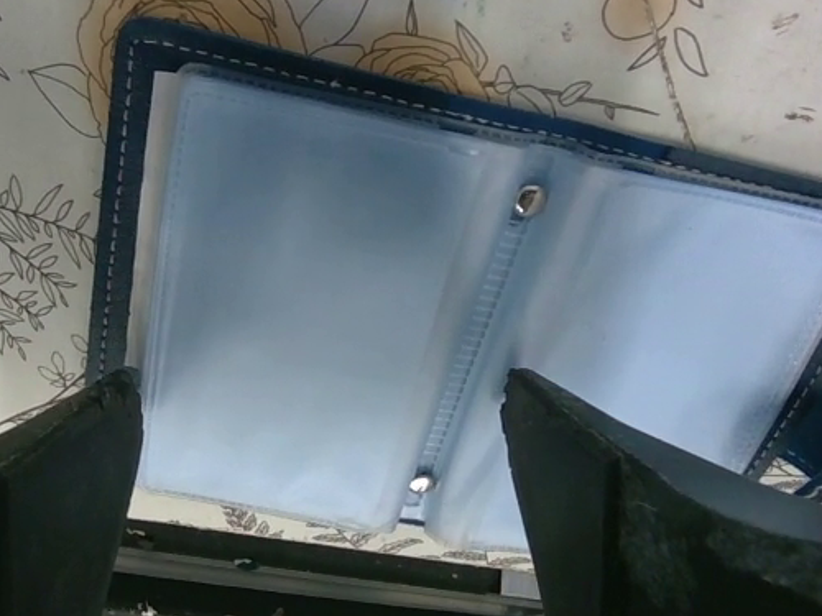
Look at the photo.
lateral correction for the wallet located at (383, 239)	Right.
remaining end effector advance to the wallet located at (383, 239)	0.5 inches.
